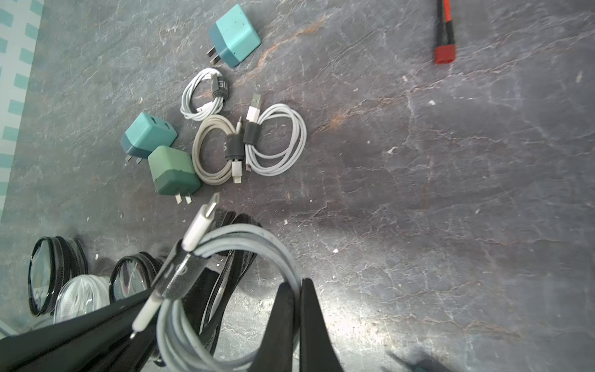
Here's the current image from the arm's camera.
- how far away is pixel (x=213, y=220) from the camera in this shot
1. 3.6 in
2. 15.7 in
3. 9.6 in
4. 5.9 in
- 1
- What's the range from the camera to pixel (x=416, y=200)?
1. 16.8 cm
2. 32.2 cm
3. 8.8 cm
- 1
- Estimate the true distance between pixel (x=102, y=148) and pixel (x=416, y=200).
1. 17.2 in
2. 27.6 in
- 1
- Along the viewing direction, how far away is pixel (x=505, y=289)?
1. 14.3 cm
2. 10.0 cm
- 1
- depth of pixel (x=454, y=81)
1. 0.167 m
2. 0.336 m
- 1
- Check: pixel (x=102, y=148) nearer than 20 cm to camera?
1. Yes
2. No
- 2
